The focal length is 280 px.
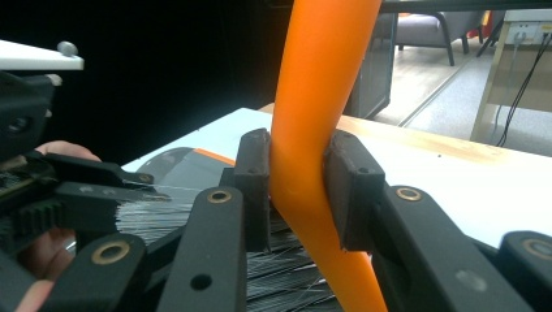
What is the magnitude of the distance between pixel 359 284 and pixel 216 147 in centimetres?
40.7

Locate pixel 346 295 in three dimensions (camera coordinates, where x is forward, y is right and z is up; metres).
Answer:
(0.104, 0.026, -0.052)

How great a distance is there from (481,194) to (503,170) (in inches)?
2.61

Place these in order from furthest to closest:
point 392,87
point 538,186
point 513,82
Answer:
point 392,87 > point 513,82 > point 538,186

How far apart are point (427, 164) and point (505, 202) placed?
96mm

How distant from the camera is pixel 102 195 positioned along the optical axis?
0.13 m

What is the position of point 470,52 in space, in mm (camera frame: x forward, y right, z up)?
(3286, 2283, 1209)

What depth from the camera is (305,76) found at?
8.0 centimetres

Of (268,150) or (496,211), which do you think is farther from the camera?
(496,211)

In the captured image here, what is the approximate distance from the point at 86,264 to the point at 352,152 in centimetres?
7.1

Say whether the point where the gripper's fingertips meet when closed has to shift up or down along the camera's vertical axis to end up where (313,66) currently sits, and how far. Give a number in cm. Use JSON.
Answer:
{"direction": "up", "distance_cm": 3.2}

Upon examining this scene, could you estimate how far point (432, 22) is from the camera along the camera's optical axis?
2.74m

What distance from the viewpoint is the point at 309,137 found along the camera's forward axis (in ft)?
0.28

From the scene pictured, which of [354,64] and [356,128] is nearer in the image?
[354,64]

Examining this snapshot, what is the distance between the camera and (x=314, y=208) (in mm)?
96

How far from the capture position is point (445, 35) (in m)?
2.83

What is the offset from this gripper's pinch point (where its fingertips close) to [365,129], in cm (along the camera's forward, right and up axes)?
(40.3, 15.4, 5.5)

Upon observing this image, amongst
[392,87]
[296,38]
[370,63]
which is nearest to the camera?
[296,38]

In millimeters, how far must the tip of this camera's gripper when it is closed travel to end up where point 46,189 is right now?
115

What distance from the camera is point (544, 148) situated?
1366 mm

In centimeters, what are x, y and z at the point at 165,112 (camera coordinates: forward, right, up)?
(110.0, -42.6, 16.9)

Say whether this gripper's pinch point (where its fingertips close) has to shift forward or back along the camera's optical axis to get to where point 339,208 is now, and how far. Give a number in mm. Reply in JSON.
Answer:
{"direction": "back", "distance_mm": 27}

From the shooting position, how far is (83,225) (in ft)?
0.42

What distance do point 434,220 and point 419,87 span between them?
2.82 m

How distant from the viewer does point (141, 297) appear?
57mm

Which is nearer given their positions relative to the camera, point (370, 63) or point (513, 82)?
point (513, 82)
